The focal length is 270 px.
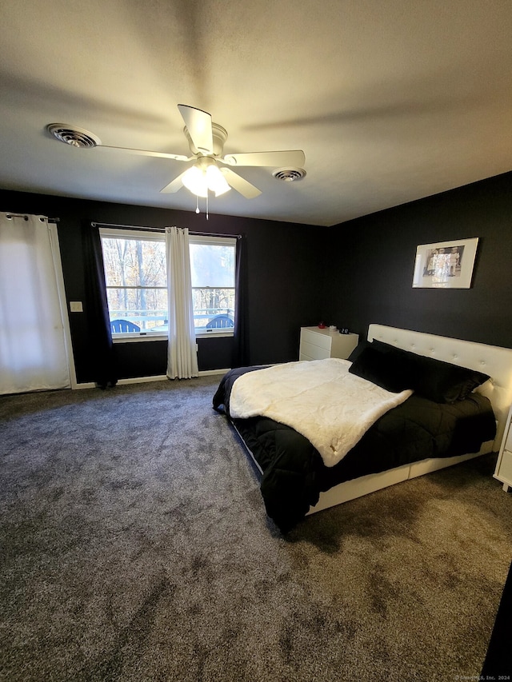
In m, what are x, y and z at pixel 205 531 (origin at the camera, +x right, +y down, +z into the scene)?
(-0.32, 1.18, 1.65)

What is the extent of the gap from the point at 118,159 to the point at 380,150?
6.83ft

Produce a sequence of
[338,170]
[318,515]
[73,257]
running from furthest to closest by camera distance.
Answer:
1. [73,257]
2. [338,170]
3. [318,515]

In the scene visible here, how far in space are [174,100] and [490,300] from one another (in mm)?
3006

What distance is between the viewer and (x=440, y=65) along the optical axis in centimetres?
121

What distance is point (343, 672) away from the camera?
1.05 m

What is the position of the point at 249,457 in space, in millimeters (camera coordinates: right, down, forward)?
(-60, 1039, 2367)

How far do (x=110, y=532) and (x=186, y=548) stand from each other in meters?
0.50

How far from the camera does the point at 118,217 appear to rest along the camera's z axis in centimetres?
354

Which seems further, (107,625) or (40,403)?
(40,403)

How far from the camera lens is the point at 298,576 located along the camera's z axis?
1396 mm

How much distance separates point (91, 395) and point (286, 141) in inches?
142

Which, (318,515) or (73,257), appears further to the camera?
(73,257)

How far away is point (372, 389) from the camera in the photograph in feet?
8.19

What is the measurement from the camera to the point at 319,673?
104 cm

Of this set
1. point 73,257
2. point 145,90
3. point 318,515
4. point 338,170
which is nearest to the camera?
point 145,90

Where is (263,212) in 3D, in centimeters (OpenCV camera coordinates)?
(11, -184, 380)

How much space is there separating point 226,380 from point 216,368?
5.20 feet

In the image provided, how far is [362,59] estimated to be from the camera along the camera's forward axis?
1.19 meters

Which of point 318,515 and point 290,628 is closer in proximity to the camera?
point 290,628

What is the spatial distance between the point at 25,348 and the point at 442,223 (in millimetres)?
5154

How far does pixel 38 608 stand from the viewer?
1.24 metres

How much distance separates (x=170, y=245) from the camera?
3.71 m
